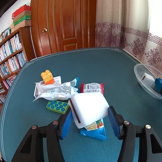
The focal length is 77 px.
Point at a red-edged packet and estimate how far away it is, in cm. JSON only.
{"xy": [92, 87], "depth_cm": 21.4}
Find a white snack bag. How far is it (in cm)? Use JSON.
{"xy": [57, 91], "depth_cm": 18.2}
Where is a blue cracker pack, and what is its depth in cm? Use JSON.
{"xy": [94, 130], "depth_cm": 14.5}
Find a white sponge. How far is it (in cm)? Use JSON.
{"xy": [89, 107], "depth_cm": 10.3}
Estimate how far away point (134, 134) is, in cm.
5.5
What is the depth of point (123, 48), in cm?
56.0
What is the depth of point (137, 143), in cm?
12.5
